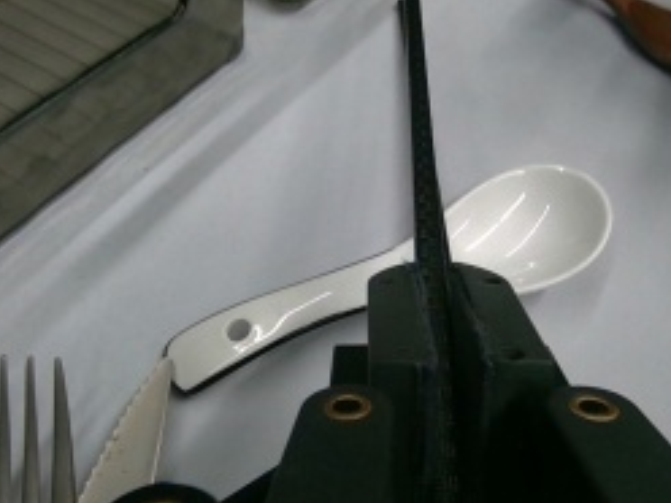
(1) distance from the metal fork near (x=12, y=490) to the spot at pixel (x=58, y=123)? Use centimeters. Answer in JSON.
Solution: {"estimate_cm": 9.5}
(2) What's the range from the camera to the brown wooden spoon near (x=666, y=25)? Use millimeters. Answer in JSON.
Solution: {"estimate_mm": 258}
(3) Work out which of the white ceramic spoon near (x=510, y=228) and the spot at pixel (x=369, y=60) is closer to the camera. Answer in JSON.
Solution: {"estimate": "white ceramic spoon near (x=510, y=228)"}
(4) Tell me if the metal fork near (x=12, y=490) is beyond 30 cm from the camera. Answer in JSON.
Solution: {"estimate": false}
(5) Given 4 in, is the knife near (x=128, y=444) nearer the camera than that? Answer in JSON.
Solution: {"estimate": false}
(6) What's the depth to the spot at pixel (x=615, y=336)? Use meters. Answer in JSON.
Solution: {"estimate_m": 0.173}
